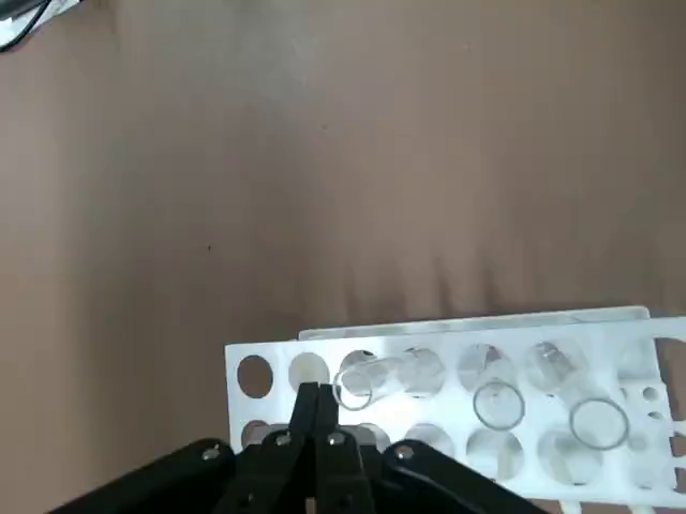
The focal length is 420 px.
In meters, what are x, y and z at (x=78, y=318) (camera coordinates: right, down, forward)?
(-0.256, 0.058, 0.397)

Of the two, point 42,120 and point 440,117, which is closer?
point 440,117

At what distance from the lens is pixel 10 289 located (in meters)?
0.438

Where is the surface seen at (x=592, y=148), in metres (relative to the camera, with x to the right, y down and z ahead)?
(0.152, -0.068, 0.252)

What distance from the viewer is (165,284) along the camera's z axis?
0.362 metres

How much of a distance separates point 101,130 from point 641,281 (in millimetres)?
468

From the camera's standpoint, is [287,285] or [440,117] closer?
[440,117]

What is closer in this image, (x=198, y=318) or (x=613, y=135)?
(x=613, y=135)

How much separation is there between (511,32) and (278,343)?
0.250 meters

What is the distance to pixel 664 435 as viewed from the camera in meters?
0.223

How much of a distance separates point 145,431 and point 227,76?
31.5 cm

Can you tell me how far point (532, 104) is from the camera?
0.267m

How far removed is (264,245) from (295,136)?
0.090 metres

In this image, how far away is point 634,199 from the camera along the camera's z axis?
0.242 metres

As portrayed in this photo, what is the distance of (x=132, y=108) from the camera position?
1.294 ft

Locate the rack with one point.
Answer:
(482,326)

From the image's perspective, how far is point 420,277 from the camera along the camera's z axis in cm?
28.3

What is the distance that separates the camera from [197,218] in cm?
35.5

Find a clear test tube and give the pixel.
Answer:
(377, 377)
